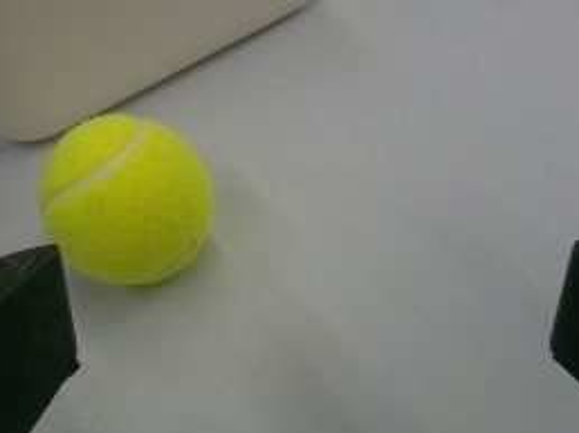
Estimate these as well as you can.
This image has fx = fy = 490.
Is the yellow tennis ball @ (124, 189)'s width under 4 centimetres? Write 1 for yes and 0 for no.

0

